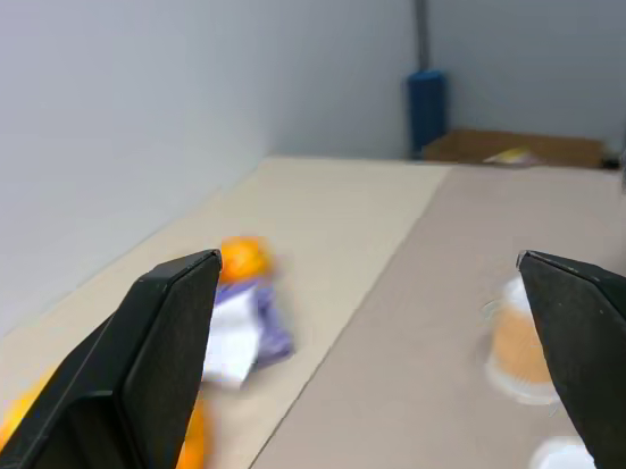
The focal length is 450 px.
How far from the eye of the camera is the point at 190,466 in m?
0.32

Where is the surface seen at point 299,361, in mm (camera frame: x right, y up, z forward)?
(-13, -123, 430)

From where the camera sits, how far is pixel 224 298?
0.44 m

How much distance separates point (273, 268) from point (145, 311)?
19.83 inches

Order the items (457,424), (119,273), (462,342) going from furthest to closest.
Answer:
(119,273), (462,342), (457,424)

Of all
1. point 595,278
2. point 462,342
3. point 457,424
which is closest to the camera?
point 595,278

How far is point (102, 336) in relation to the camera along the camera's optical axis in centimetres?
6.7

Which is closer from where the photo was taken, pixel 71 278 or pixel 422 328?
pixel 422 328

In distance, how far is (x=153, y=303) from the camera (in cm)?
7.3

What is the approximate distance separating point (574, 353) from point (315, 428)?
31.8 cm

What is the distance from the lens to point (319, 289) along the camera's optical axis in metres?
0.52

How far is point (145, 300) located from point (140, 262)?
0.62 meters

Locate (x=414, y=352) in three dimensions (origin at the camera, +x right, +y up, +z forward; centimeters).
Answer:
(9.5, -11.1, 41.3)

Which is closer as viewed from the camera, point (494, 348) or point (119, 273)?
point (494, 348)

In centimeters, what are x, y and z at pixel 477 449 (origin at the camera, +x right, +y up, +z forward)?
(12.1, -15.9, 32.0)

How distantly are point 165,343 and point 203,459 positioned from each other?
30.6 centimetres

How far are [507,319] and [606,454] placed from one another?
0.942 feet

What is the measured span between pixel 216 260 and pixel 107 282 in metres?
0.59

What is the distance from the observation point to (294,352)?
17.37 inches

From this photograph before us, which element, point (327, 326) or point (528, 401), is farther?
point (327, 326)

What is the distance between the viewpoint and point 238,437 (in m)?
0.37

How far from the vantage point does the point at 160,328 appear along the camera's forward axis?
0.233 ft

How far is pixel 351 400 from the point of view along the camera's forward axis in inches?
14.98
